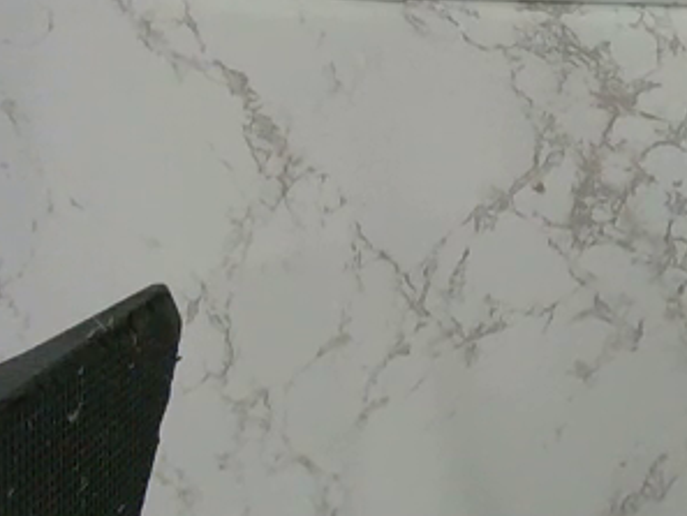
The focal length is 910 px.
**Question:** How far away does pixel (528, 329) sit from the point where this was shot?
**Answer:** 39 centimetres or so.

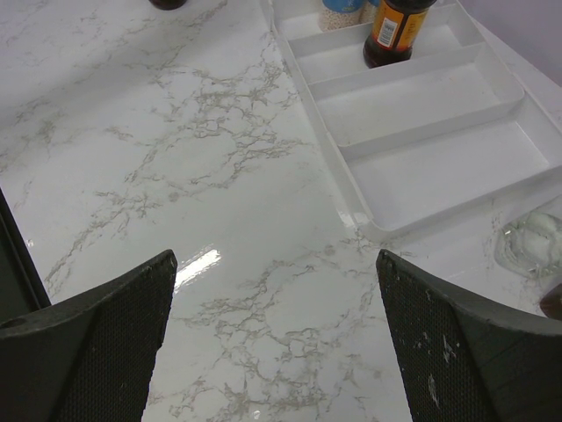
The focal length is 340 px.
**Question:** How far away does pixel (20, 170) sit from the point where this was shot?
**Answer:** 42 centimetres or so.

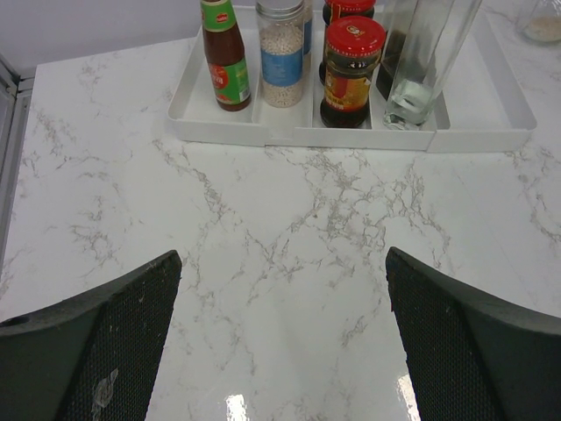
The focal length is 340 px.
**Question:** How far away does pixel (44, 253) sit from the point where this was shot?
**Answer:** 42 centimetres or so.

